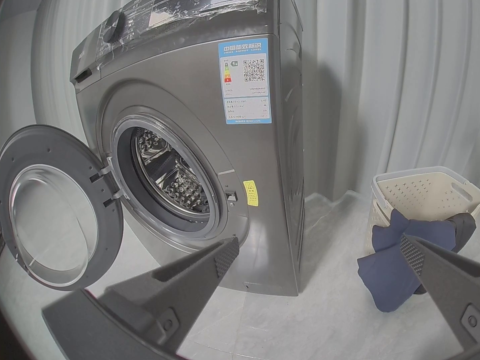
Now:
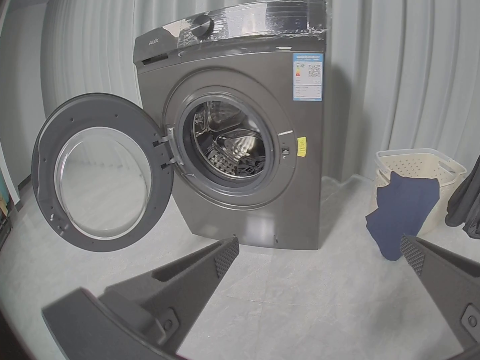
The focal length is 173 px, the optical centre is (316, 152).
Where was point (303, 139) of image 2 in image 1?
[251, 184]
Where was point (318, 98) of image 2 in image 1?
[265, 119]
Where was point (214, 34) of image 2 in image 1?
[123, 35]
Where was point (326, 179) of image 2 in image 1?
[315, 198]
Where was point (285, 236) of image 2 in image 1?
[256, 283]
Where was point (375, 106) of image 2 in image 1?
[373, 112]
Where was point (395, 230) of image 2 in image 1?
[394, 283]
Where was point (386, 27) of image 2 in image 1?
[385, 15]
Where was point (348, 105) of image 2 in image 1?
[338, 112]
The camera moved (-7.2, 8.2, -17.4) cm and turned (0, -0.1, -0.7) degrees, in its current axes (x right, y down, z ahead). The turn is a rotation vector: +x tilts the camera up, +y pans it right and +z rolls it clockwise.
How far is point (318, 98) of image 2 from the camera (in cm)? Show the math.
Same point in image 1: (265, 119)
Lens distortion: small
Without the rotation = (265, 119) rotated by (0, 0.1, 0.7) degrees = (266, 118)
Disparity in x = 266 - 318 = -52 px
Pixels from centre = 266 - 316 = -50 px
Depth = (focal length × move right - pixels from centre × move ahead) / disparity = (173 × (-7.2) - (-50) × (-17.4)) / (-52) = (-1245.6 - 870) / (-52) = -2115.6 / (-52) = 40.7 cm
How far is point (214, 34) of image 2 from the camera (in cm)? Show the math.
Same point in image 1: (123, 35)
Lens distortion: too large to triangulate
Depth ≈ 32.5 cm
